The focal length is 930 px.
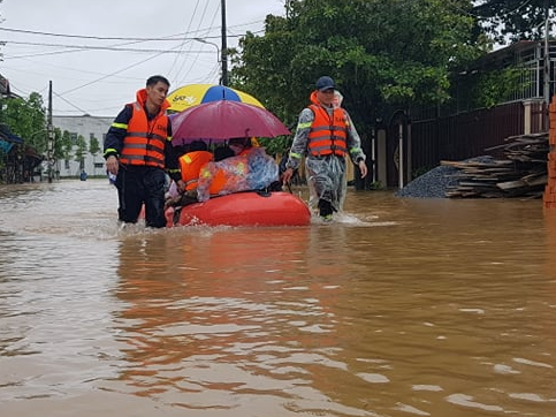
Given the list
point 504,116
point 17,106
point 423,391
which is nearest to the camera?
point 423,391

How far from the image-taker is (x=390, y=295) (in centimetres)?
534

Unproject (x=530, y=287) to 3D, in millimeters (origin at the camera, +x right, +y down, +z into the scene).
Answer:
(1515, 474, 5637)

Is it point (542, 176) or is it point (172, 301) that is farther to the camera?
point (542, 176)

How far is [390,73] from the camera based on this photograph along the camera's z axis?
2573 centimetres

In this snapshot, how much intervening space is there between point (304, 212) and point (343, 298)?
19.5ft

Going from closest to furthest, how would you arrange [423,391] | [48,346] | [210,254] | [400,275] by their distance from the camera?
[423,391]
[48,346]
[400,275]
[210,254]

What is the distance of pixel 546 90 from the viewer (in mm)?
22222

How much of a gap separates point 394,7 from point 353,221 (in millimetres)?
15188

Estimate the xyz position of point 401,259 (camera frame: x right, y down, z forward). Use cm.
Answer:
(97, 40, 737)

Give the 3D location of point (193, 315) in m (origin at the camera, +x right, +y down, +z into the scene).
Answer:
(-0.42, 0.54, 4.71)

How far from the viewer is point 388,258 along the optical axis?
7.46 m

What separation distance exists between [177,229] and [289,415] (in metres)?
7.74

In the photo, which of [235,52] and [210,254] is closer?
[210,254]

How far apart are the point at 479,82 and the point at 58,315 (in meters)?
23.7

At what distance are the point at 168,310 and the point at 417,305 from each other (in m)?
1.31

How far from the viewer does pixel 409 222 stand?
12.3m

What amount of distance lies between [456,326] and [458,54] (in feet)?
75.5

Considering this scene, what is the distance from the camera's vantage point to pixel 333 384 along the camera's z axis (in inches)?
128

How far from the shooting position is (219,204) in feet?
36.0

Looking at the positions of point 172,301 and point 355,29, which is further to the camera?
point 355,29

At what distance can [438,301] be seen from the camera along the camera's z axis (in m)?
5.10

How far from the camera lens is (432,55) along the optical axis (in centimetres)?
2646
